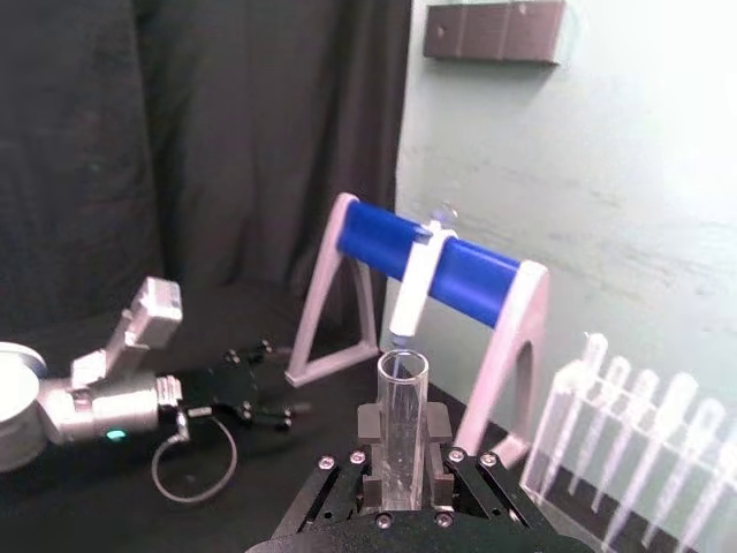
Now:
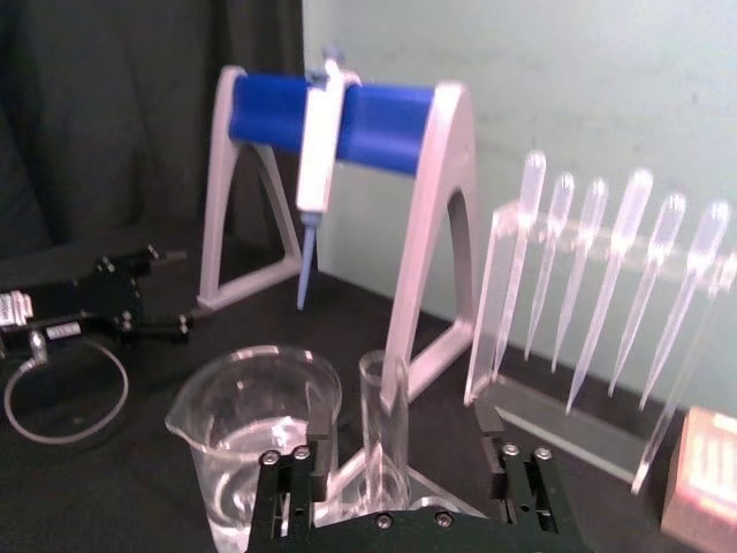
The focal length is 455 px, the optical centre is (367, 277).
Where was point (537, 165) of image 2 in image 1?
[598, 343]
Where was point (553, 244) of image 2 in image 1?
[604, 410]
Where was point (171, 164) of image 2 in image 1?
[271, 236]
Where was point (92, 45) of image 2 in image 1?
[229, 141]
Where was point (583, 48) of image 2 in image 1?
[656, 195]
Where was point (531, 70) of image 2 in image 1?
[605, 204]
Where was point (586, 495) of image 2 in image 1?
out of view
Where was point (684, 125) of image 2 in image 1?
out of view
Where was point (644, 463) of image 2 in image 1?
out of view
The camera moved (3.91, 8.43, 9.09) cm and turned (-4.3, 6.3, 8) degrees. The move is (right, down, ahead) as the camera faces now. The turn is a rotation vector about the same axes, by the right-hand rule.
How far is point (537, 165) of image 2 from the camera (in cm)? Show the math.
Match in image 1: (598, 343)
Lens distortion: small
With the camera's turn undone = (598, 343) rotated by (4.3, -6.3, -8) degrees = (541, 279)
Disparity in y = 279 - 165 = 114 px
Pixels from centre = 279 - 277 = 2 px
Depth = (focal length * move down - pixels from centre * move ahead) / disparity = (455 * 8.43 - 2 * 9.09) / 114 = (3835.65 - 18.18) / 114 = 3817.47 / 114 = 33.5 cm
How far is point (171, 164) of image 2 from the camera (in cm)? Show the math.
Match in image 1: (271, 236)
Lens distortion: small
With the camera's turn undone = (271, 236) rotated by (4.3, -6.3, -8) degrees = (209, 218)
Disparity in y = 218 - 164 = 54 px
Pixels from centre = 218 - 277 = -59 px
Depth = (focal length * move down - pixels from centre * move ahead) / disparity = (455 * 8.43 - (-59) * 9.09) / 54 = (3835.65 - (-536.31)) / 54 = 4371.96 / 54 = 81.0 cm
